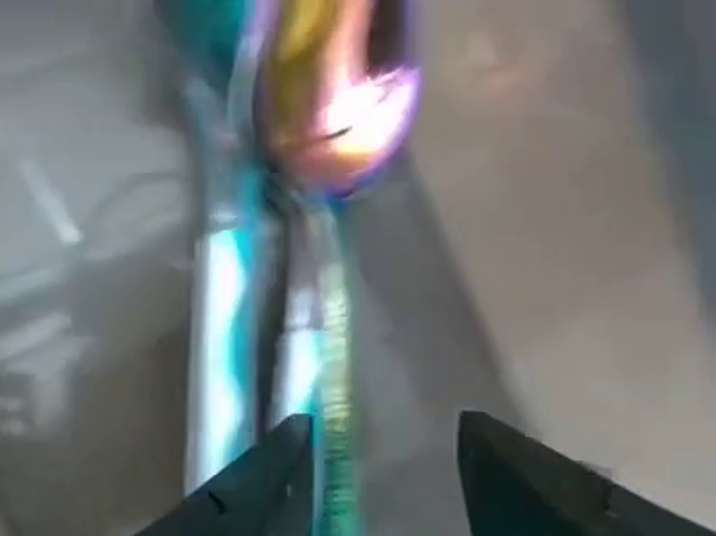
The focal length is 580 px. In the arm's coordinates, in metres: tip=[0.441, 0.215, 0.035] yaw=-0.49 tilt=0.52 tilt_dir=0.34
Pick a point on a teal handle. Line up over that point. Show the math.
Teal handle: at (328, 472)
Where the gripper would land: (362, 425)
Gap right in the picture ≈ -0.008 m
Gap up in the picture ≈ -0.009 m
Picture right, in the arm's axes = (cos(yaw), sin(yaw)) = (cos(-0.49), sin(-0.49)) = (0.882, -0.471)
Picture up, in the arm's axes = (-sin(yaw), cos(yaw)) = (0.471, 0.882)
Move = gap right × picture right + gap up × picture up = -0.008 × (0.882, -0.471) + (-0.009) × (0.471, 0.882) = (-0.011, -0.004) m
Goal = tip + move = (0.441, 0.215) + (-0.011, -0.004) = (0.430, 0.211) m
Distance to move = √((-0.011)² + (-0.004)²) = 0.012 m
Lined up before moving (within 0.02 m)? 0.012 < 0.02, so yes
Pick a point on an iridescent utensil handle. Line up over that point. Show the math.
Iridescent utensil handle: at (333, 362)
Where the gripper would land: (362, 425)
Gap right in the picture ≈ -0.006 m
Gap up in the picture ≈ 0.013 m
Picture right, in the arm's axes = (cos(yaw), sin(yaw)) = (cos(-0.49), sin(-0.49)) = (0.882, -0.471)
Picture up, in the arm's axes = (-sin(yaw), cos(yaw)) = (0.471, 0.882)
Move = gap right × picture right + gap up × picture up = -0.006 × (0.882, -0.471) + 0.013 × (0.471, 0.882) = (0.001, 0.014) m
Goal = tip + move = (0.441, 0.215) + (0.001, 0.014) = (0.442, 0.229) m
Distance to move = √(0.001² + 0.014²) = 0.014 m
Lined up before moving (within 0.02 m)? 0.014 < 0.02, so yes
